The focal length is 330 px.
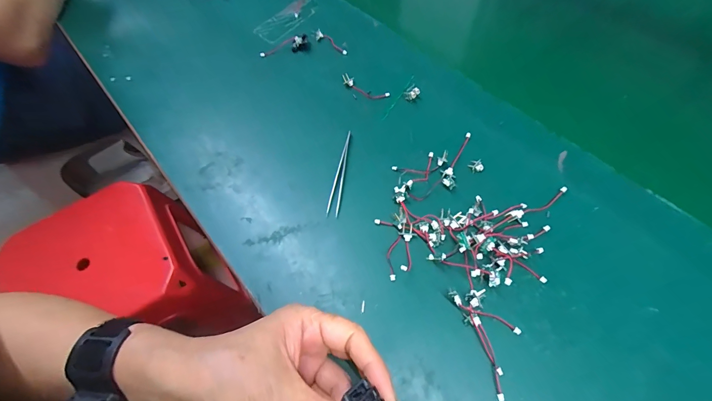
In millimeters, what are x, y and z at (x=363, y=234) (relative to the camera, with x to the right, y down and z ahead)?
(7, 32, 317)

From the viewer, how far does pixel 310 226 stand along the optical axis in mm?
325

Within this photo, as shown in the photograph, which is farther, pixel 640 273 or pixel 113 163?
pixel 113 163

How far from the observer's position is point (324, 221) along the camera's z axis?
1.075ft

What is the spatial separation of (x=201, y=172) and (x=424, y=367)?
0.983 feet

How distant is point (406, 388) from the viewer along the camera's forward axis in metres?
0.256

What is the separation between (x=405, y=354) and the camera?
267 millimetres

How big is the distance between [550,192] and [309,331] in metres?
0.266

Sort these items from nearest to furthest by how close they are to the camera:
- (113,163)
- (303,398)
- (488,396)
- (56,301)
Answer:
1. (303,398)
2. (488,396)
3. (56,301)
4. (113,163)

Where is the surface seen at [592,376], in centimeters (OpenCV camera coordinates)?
(18.0, 13.5, 25.8)

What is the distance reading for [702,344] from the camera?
0.877 ft

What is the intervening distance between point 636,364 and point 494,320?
0.358 ft

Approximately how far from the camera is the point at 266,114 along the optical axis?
0.440m

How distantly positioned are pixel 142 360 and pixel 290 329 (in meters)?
0.099

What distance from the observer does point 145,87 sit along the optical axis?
46.1 centimetres

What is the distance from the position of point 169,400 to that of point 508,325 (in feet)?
0.832

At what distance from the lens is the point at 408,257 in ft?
0.991

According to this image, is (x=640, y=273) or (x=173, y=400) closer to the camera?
(x=173, y=400)

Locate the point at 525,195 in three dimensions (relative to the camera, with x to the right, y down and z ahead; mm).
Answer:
(165, -5, 329)

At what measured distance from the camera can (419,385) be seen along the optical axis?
0.843 ft

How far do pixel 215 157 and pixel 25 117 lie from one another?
61.1cm

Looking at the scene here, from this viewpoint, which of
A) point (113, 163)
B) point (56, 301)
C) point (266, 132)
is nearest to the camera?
point (56, 301)

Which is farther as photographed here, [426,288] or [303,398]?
[426,288]
